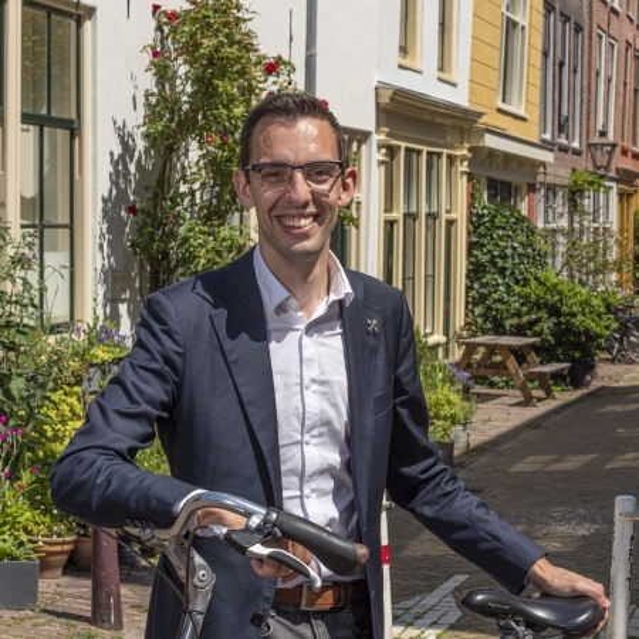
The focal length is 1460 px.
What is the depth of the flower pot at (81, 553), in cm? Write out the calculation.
Edge pixels: (83, 536), (80, 570)
True size ≈ 17.4 cm
Size in pixels = √((83 - 80)² + (570 - 536)²) = 34 px
Distance from the camera = focal length · true size / size in pixels = 1460 · 17.4 / 34 = 747.2 cm
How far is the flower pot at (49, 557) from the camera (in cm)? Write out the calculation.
Edge pixels: (29, 538), (75, 538)
True size ≈ 22.5 cm
Size in pixels = 75 - 29 = 46 px
Distance from the camera = focal length · true size / size in pixels = 1460 · 22.5 / 46 = 714.1 cm
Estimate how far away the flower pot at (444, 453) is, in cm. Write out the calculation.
Edge pixels: (450, 441), (450, 467)
True size ≈ 20.0 cm
Size in pixels = 467 - 441 = 26 px
Distance from the camera = focal length · true size / size in pixels = 1460 · 20.0 / 26 = 1123.1 cm
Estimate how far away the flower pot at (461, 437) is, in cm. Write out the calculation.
Edge pixels: (460, 423), (461, 454)
True size ≈ 26.9 cm
Size in pixels = √((461 - 460)² + (454 - 423)²) = 31 px
Distance from the camera = focal length · true size / size in pixels = 1460 · 26.9 / 31 = 1266.9 cm
